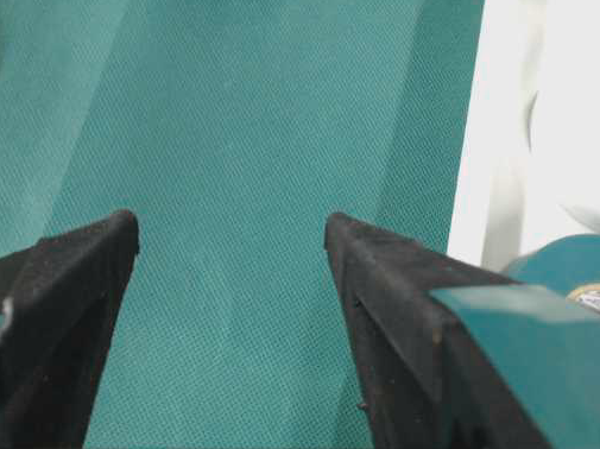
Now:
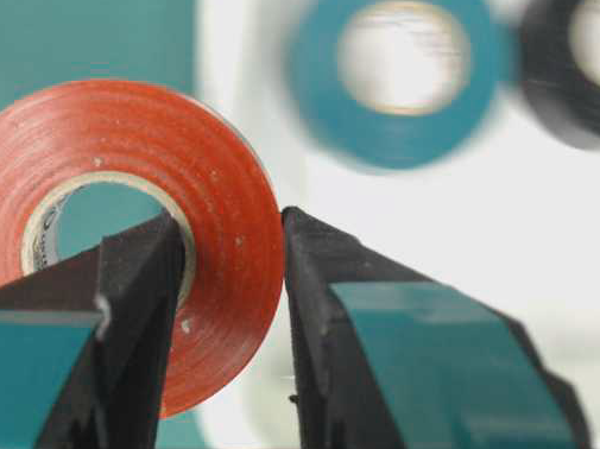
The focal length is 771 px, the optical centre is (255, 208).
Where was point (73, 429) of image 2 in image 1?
on the gripper
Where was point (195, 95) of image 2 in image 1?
hidden
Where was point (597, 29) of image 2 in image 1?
out of view
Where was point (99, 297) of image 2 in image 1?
on the gripper
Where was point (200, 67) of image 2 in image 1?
hidden
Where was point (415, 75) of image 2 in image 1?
out of view
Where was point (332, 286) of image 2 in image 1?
on the gripper
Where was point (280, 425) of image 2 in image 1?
out of view
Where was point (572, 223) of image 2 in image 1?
out of view
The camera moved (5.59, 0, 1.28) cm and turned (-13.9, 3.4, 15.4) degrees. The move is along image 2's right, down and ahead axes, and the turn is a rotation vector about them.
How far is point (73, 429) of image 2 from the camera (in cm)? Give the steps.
In image 1: it moves with the camera, so can't triangulate
Depth by eye ≈ 7.7 cm
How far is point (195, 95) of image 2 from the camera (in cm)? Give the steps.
In image 1: hidden, so can't triangulate
Depth by eye ≈ 25.5 cm
